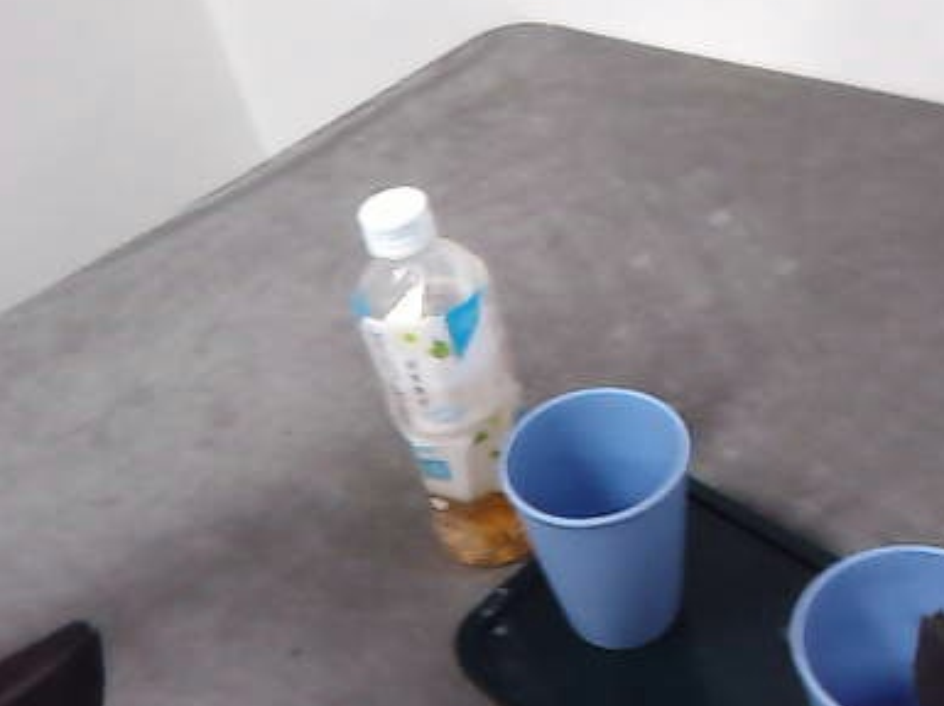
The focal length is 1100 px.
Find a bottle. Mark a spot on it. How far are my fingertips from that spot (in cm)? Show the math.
Where the fingertips would meet: pixel (516, 654), depth ≈ 12.3 cm
Bottle: pixel (425, 307), depth ≈ 47.8 cm
Ahead = object depth − fingertip depth = 47.8 − 12.3 = 35.5 cm
Right of the fingertips ≈ -3.7 cm
Down from the fingertips ≈ -6.5 cm
Straight-line distance = √(ahead² + right² + down²) = √(35.5² + (-3.7)² + (-6.5)²) = 36.3 cm
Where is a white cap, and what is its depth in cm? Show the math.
Location: (393, 219)
Opposite edges: (361, 232), (430, 214)
Apparent size = √((430 − 361)² + (232 − 214)²) = 71 px
True size ≈ 3.0 cm
Depth = focal length × true size ÷ apparent size = 1100 × 3.0 ÷ 71 = 46.5 cm
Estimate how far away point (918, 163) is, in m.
0.765
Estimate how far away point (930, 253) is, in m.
0.693
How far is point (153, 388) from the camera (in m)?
0.768
